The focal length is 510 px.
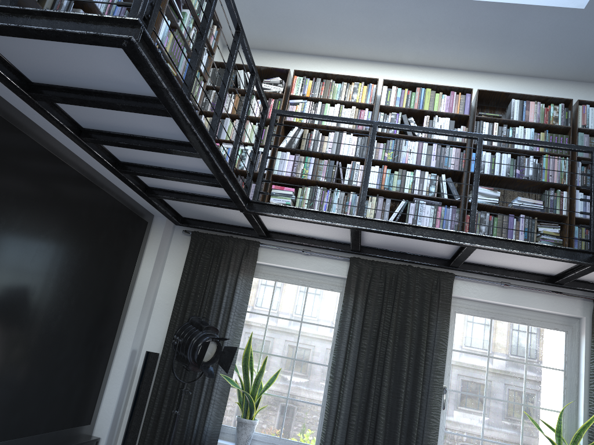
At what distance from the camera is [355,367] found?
4437 mm

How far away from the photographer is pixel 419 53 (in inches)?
204

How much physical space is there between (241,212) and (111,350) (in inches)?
63.9

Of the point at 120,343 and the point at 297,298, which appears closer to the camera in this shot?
the point at 120,343

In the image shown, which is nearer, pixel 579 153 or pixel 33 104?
pixel 33 104

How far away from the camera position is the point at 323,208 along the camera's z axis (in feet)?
15.5

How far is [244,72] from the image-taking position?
5.29 meters

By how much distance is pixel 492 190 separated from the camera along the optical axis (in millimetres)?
4622

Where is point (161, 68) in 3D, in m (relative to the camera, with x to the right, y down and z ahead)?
(-0.61, -0.60, 2.30)

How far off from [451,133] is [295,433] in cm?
290

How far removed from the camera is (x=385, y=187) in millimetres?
4730

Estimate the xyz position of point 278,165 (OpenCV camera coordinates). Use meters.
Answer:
(-0.18, -0.35, 4.91)

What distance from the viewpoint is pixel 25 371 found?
3.32 meters

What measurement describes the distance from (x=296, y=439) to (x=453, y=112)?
332 centimetres

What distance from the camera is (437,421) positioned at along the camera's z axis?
13.9 feet

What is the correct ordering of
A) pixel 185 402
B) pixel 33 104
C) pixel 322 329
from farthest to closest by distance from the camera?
1. pixel 322 329
2. pixel 185 402
3. pixel 33 104

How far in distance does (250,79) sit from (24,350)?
2.37 metres

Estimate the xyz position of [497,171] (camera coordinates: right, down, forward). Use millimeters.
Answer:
(1820, -273, 4653)

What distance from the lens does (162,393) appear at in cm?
452

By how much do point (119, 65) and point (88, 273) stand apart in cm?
207

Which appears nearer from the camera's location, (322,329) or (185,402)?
(185,402)

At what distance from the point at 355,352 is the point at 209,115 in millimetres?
2708

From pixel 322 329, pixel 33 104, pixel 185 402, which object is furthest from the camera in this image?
pixel 322 329
